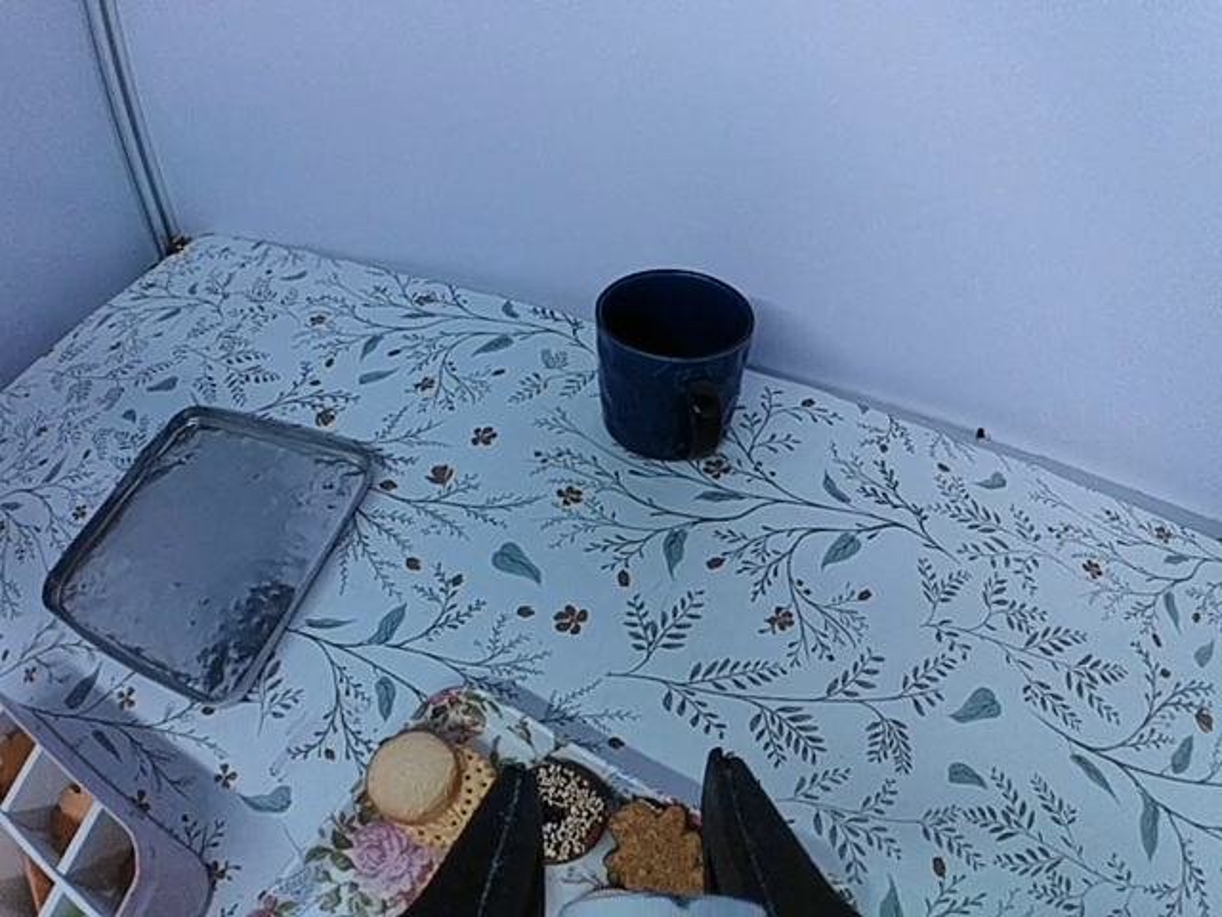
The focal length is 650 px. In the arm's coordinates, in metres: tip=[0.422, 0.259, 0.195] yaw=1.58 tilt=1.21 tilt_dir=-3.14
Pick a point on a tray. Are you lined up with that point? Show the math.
Tray: pixel (188, 572)
Where the gripper would land if lowered vertically: (618, 895)
Offset right in the picture: about -0.252 m
Offset up in the picture: about 0.152 m
Picture right, in the arm's axes = (cos(yaw), sin(yaw)) = (cos(1.58), sin(1.58)) = (-0.009, 1.000)
Picture up, in the arm's axes = (-sin(yaw), cos(yaw)) = (-1.000, -0.009)
Move = offset right * picture right + offset up * picture up = -0.252 * (-0.009, 1.000) + 0.152 * (-1.000, -0.009) = (-0.150, -0.253) m
New position = tip + move = (0.422, 0.259) + (-0.150, -0.253) = (0.272, 0.006) m
Distance to move = sqrt((-0.150)^2 + (-0.253)^2) = 0.294 m
Lined up (within 0.02 m)? 0.294 >= 0.02, so no
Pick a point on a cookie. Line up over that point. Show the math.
Cookie: pixel (569, 791)
Where the gripper would land if lowered vertically: (618, 895)
Offset right in the picture: about -0.020 m
Offset up in the picture: about 0.042 m
Picture right, in the arm's axes = (cos(yaw), sin(yaw)) = (cos(1.58), sin(1.58)) = (-0.009, 1.000)
Picture up, in the arm's axes = (-sin(yaw), cos(yaw)) = (-1.000, -0.009)
Move = offset right * picture right + offset up * picture up = -0.020 * (-0.009, 1.000) + 0.042 * (-1.000, -0.009) = (-0.042, -0.020) m
New position = tip + move = (0.422, 0.259) + (-0.042, -0.020) = (0.380, 0.239) m
Distance to move = sqrt((-0.042)^2 + (-0.020)^2) = 0.047 m
Lined up before the move (within 0.02 m)? 0.047 >= 0.02, so no
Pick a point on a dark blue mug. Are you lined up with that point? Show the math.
Dark blue mug: pixel (676, 329)
Where the gripper would land if lowered vertically: (618, 895)
Offset right in the picture: about 0.042 m
Offset up in the picture: about 0.308 m
Picture right, in the arm's axes = (cos(yaw), sin(yaw)) = (cos(1.58), sin(1.58)) = (-0.009, 1.000)
Picture up, in the arm's axes = (-sin(yaw), cos(yaw)) = (-1.000, -0.009)
Move = offset right * picture right + offset up * picture up = 0.042 * (-0.009, 1.000) + 0.308 * (-1.000, -0.009) = (-0.308, 0.039) m
New position = tip + move = (0.422, 0.259) + (-0.308, 0.039) = (0.114, 0.298) m
Distance to move = sqrt((-0.308)^2 + 0.039^2) = 0.310 m
Lined up (within 0.02 m)? 0.310 >= 0.02, so no
